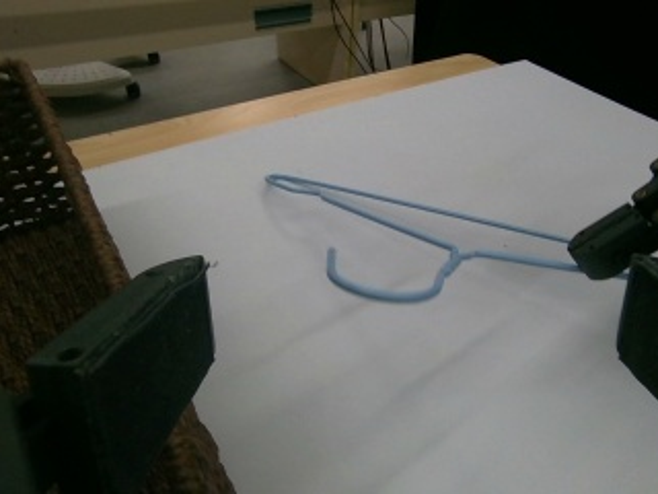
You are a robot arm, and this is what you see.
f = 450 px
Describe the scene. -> A blue clothes hanger lies on a white surface, with dark gripper parts visible at the left and right. A brown woven basket stands along the left side. Behind the table, there are some cables and a wheeled base on a grey floor.
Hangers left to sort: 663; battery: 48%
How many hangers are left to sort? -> There are 663 hangers left to sort.
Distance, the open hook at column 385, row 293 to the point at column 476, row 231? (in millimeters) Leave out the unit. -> 106
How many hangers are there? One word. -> One
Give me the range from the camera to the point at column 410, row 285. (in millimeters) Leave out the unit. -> 319
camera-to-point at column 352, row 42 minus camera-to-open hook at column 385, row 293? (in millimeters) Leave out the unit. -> 1318
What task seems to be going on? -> Handling a clothes hanger
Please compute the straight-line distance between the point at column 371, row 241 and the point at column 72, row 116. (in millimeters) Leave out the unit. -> 1630
